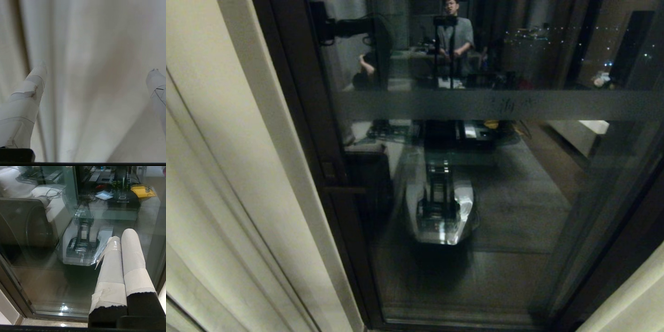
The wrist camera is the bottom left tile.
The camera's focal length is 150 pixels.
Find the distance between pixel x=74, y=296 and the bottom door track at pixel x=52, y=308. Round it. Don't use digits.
Thirty centimetres
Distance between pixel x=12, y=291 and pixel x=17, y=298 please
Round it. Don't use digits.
Eleven centimetres
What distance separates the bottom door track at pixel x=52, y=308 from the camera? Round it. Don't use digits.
One hundred thirty centimetres
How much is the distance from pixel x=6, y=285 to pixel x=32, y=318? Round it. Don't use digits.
Forty-three centimetres
